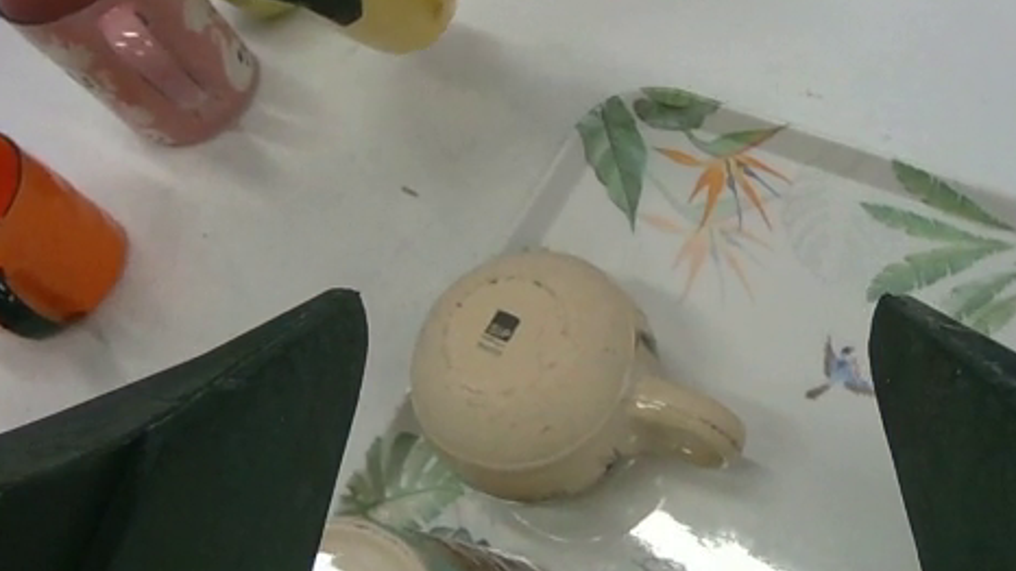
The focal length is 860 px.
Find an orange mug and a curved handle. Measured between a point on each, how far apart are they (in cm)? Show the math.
Orange mug: pixel (31, 251), depth ≈ 42.6 cm
Curved handle: pixel (123, 27), depth ≈ 43.1 cm
Difference across the image ≈ 12.2 cm
Depth difference = 43.1 - 42.6 = 0.5 cm
Straight-line distance = √(difference across the image² + depth difference²) = √(12.2² + 0.5²) = 12.2 cm
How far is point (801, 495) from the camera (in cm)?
36.0
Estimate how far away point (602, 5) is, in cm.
52.8
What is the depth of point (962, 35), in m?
0.471
